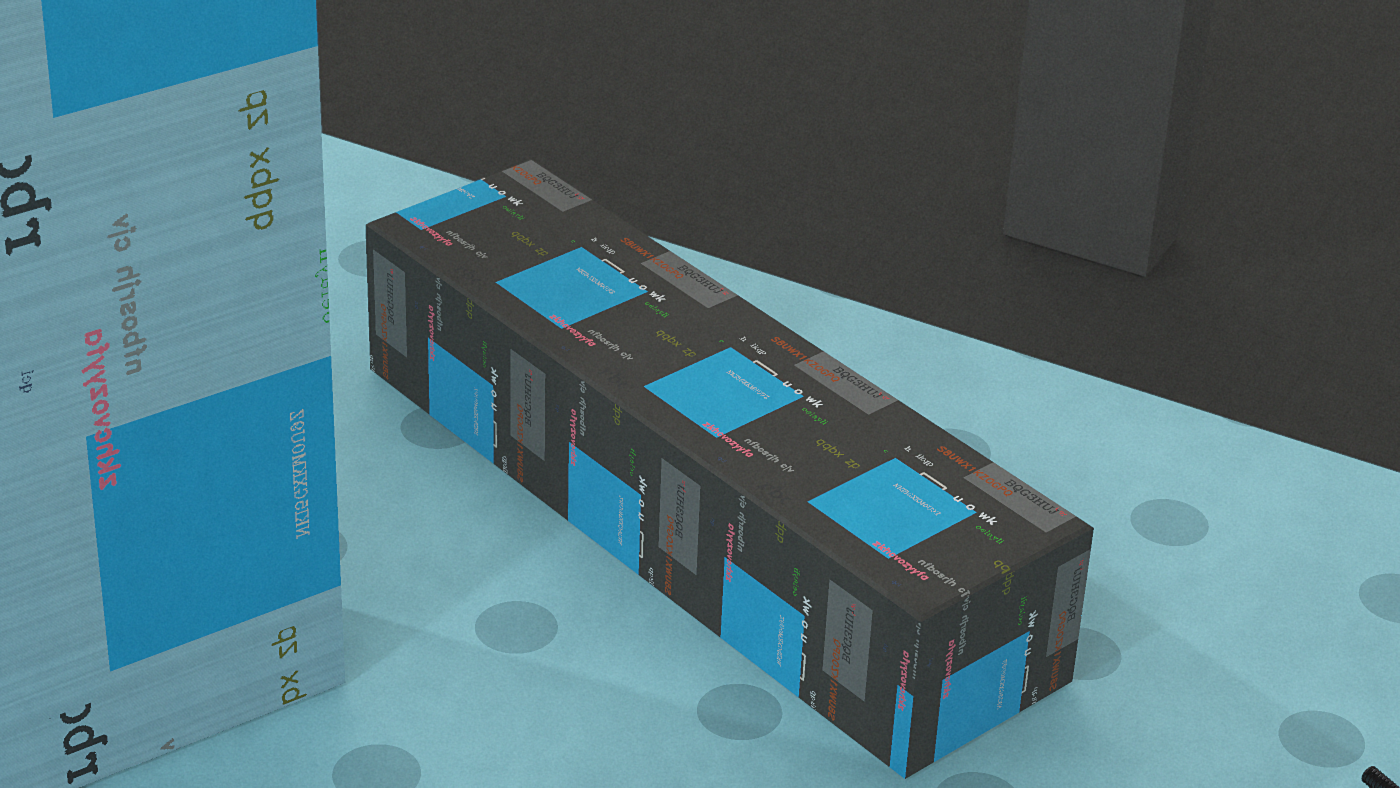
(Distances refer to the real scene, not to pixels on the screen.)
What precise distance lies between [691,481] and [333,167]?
0.202m

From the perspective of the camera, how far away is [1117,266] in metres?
2.376

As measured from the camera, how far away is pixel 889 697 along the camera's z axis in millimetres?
560

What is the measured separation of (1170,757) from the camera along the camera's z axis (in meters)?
0.575

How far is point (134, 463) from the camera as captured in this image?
52.4 centimetres

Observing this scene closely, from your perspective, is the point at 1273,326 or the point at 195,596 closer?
the point at 195,596

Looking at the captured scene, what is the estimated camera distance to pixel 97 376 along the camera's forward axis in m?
0.510

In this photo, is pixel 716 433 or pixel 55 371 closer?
pixel 55 371

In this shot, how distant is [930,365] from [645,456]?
0.112m

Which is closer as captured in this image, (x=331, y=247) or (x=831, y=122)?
(x=331, y=247)

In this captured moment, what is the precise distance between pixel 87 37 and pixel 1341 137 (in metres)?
2.211

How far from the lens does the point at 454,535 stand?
62.5 centimetres

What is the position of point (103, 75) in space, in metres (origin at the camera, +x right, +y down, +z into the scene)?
(-0.098, -0.052, 0.480)

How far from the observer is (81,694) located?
0.544 meters

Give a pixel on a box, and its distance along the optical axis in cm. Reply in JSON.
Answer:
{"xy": [731, 463], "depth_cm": 58.1}

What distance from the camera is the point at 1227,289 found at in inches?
93.07

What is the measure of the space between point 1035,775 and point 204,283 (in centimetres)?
18.7

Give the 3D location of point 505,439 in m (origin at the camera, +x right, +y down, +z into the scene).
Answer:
(-0.042, 0.010, 0.638)
